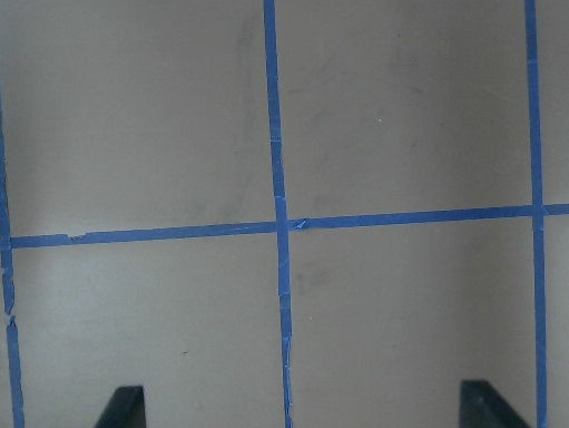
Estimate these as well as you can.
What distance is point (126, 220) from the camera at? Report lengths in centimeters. ~44.8 cm.
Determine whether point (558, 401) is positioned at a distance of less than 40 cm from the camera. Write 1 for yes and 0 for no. 0
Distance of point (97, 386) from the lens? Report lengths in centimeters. ~45.4 cm.
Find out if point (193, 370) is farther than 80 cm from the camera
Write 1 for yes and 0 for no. 0
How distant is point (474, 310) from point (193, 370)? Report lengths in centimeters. ~26.1 cm.
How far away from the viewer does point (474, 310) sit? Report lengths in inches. ~19.0 in.
